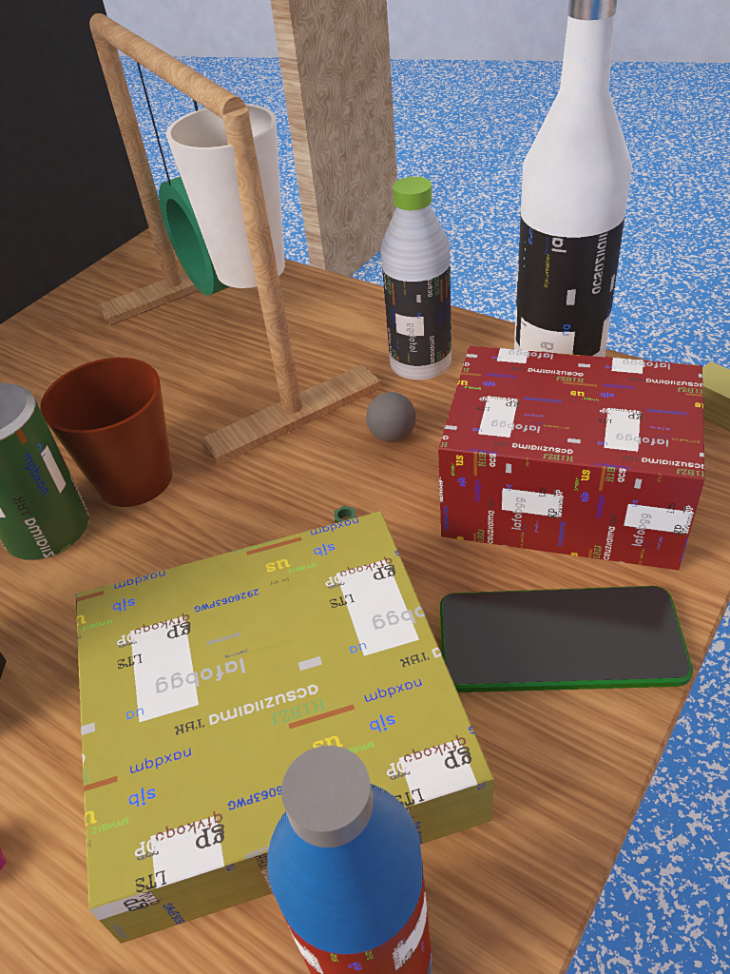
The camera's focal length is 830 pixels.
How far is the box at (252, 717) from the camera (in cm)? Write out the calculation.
Real span ≈ 20.3 cm
Opposite edges: (83, 773), (441, 655)
Span in pixels = √((441 − 83)² + (773 − 655)²) = 377 px
Distance from the camera = focal length × real span ÷ span in pixels = 830 × 20.3 ÷ 377 = 44.7 cm
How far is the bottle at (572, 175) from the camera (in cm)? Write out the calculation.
Real span ≈ 7.3 cm
Opposite edges: (523, 171), (629, 180)
Span in pixels = √((629 − 523)² + (180 − 171)²) = 106 px
Distance from the camera = focal length × real span ÷ span in pixels = 830 × 7.3 ÷ 106 = 57.2 cm
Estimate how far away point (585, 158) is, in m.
0.56
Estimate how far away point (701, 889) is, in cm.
117.8
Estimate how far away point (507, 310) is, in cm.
223.3
